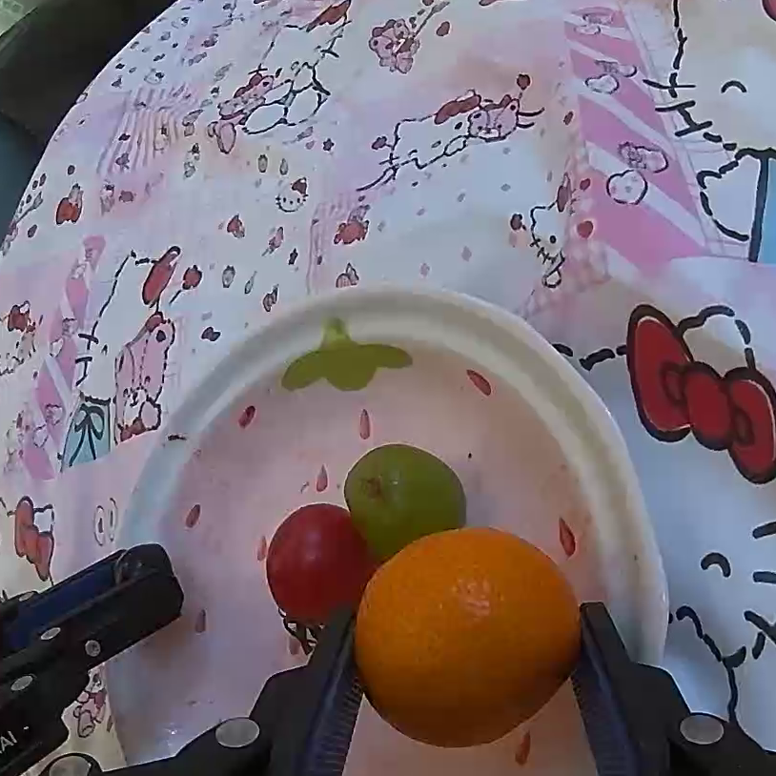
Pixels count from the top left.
[request] Would shifting the orange citrus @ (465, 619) a little to the right in the picture bring it closer to the red tomato @ (316, 559) there?
[reply] no
[request] If the camera were focused on the orange citrus, would switching to the green fruit @ (401, 489) mean focusing farther away?
[reply] yes
[request] Leaving out the nearer of the red tomato @ (316, 559) and the orange citrus to the camera, is the orange citrus the one left?
[reply] no
[request] Plotting raw top-origin pixel (x, y) centers on a standard y-up chart, which point sits nearer the chart's bottom, the orange citrus or the green fruit @ (401, 489)?
[reply] the green fruit
[request] Does a band rising from the image's bottom edge touch the orange citrus before it touches the green fruit @ (401, 489)?
[reply] yes
[request] If the arm on the image's left takes whichever of the two is further left, which does it take, the orange citrus or the red tomato @ (316, 559)?
[reply] the red tomato
